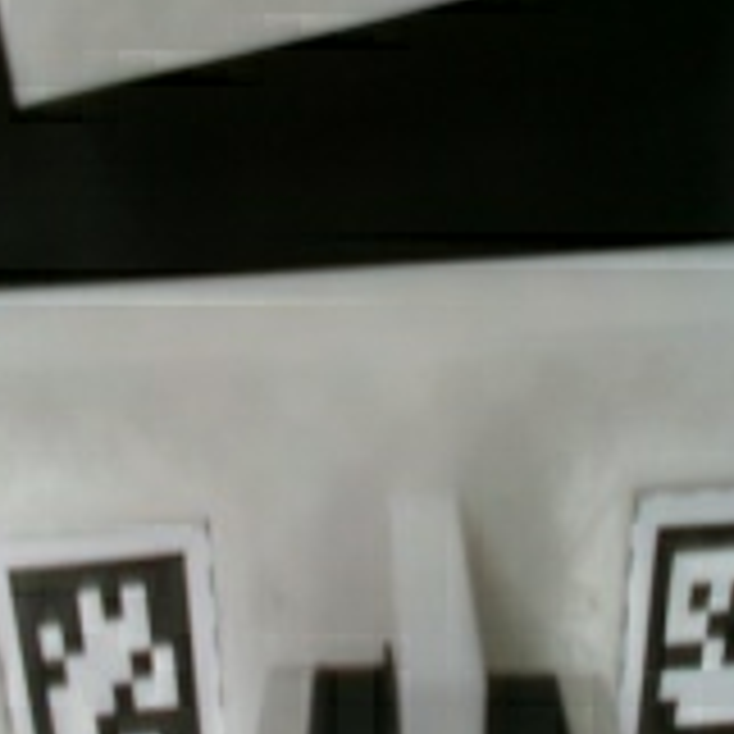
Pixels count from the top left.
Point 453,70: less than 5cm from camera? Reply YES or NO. NO.
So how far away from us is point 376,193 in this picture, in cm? Roughly 11.3cm.
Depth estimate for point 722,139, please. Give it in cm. Roughly 11.3cm.
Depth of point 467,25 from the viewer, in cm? Roughly 10.7cm.
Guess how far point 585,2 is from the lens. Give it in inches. Roughly 4.2in.
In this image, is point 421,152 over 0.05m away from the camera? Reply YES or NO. YES.
